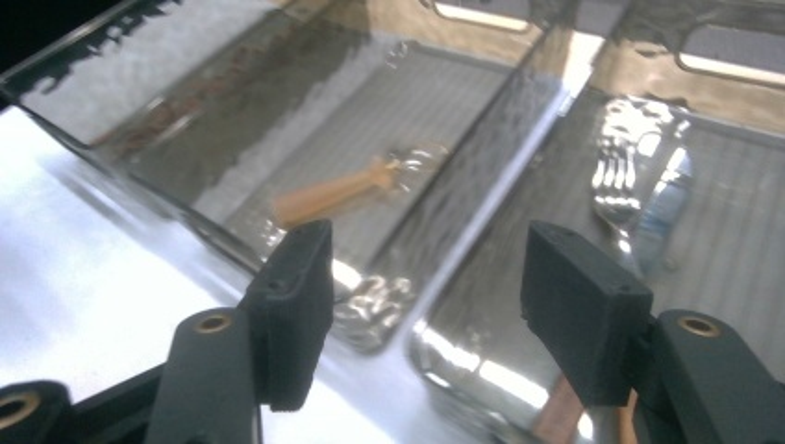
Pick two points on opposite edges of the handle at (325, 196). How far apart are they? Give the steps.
Physical span ~ 8.7 cm
Opposite edges: (275, 216), (398, 169)
Apparent span = sqrt((398 - 275)**2 + (216 - 169)**2) = 132 px
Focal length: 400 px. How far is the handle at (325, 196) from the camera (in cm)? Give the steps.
Depth = focal length * physical span / apparent span = 400 * 8.7 / 132 = 26.4 cm
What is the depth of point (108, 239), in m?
0.292
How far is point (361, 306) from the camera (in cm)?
16.5
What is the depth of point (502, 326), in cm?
21.2
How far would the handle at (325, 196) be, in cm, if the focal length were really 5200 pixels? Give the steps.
Depth = focal length * physical span / apparent span = 5200 * 8.7 / 132 = 342.7 cm
